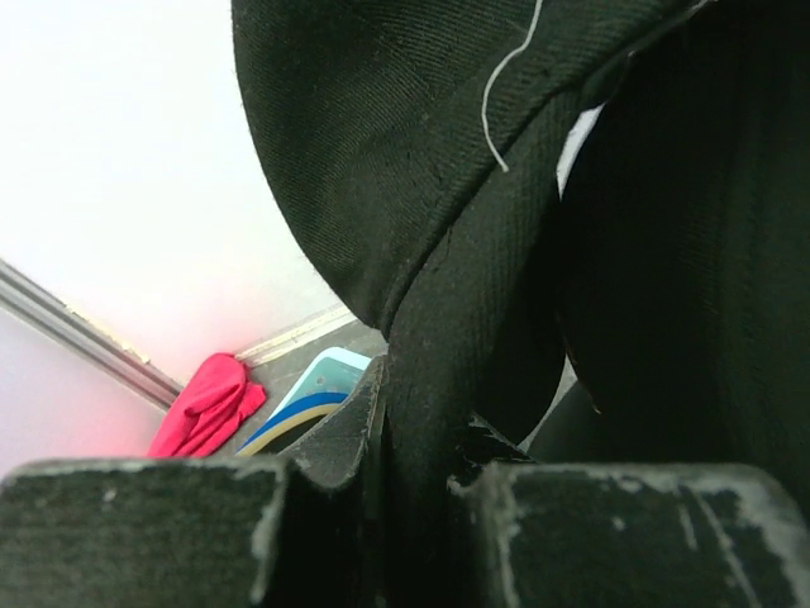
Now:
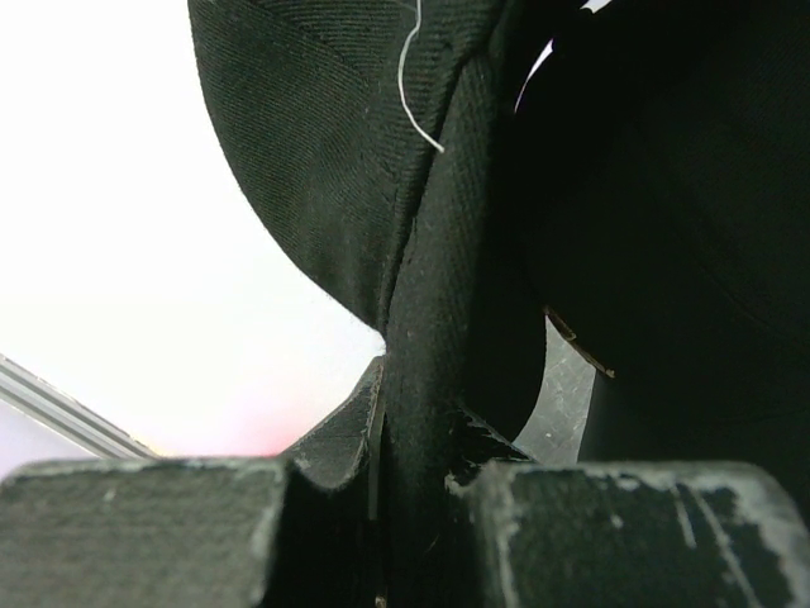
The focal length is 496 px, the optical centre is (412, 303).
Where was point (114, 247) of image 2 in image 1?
[45, 82]
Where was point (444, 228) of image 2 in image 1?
moved
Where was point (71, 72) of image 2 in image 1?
out of view
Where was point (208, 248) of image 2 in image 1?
[172, 110]
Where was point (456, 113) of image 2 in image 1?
moved
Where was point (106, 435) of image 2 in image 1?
[38, 303]
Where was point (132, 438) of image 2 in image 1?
[69, 310]
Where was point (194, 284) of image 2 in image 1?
[151, 151]
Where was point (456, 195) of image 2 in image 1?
moved
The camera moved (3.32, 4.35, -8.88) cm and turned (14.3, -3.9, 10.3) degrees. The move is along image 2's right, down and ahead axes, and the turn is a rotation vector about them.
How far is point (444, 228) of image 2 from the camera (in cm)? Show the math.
Match in image 1: it moved, so can't triangulate
Depth ≈ 7.9 cm
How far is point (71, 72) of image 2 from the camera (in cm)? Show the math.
Match in image 1: out of view, so can't triangulate
Depth ≈ 48.4 cm
